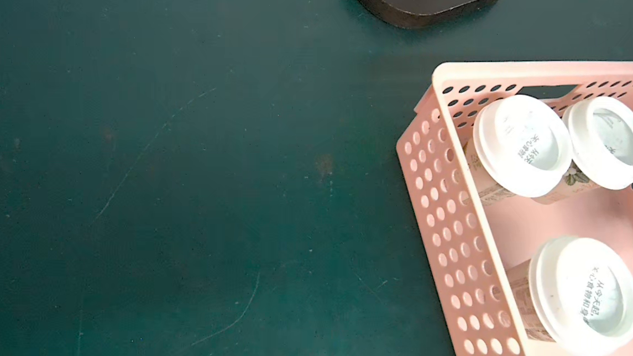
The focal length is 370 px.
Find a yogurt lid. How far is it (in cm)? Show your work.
Position in the image: (521, 132)
Opposite edges: (486, 107), (559, 180)
Size in the image = √((559 − 486)² + (180 − 107)²) = 103 px
Physical size ≈ 6.8 cm
Depth = focal length × physical size ÷ size in the image = 370 × 6.8 ÷ 103 = 24.4 cm
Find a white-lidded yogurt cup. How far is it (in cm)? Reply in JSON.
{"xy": [576, 292], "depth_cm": 23.4}
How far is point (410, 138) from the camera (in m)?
0.29
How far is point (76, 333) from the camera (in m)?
0.22
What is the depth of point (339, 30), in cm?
35.1
